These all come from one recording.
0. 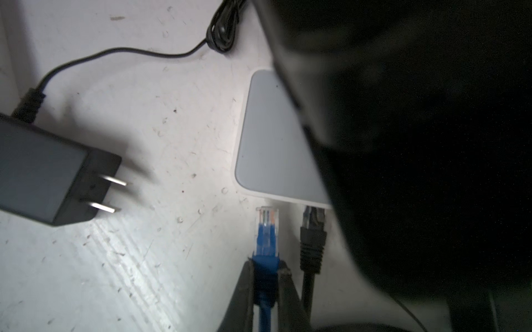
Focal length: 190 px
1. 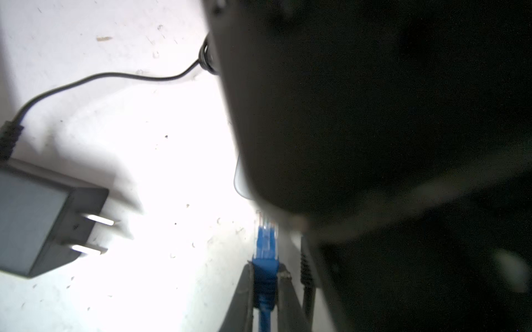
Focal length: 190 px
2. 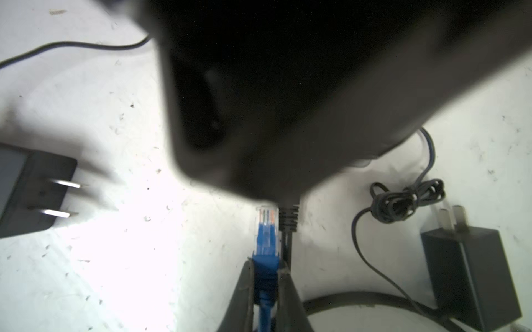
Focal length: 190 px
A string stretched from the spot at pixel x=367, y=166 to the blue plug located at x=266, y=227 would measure 0.090 m.
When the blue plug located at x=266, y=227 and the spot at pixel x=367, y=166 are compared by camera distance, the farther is the spot at pixel x=367, y=166.
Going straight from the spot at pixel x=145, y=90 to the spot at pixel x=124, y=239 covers 0.080 m.
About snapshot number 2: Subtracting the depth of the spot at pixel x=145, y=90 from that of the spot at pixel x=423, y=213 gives 0.026 m.
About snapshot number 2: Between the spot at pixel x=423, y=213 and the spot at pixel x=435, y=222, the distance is 0.012 m.
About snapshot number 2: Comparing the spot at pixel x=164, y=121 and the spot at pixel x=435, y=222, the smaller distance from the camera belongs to the spot at pixel x=164, y=121.
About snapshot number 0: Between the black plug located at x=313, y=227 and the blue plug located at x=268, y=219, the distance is 0.030 m.
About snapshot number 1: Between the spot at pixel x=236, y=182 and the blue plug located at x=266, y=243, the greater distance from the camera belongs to the spot at pixel x=236, y=182.
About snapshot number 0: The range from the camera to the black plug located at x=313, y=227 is 0.106 m.
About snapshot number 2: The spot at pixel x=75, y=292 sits 0.093 m from the camera.
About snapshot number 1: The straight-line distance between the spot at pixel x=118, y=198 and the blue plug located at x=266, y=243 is 0.082 m.
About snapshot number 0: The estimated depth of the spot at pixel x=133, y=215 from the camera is 0.104 m.
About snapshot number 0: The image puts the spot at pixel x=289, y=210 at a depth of 0.119 m.
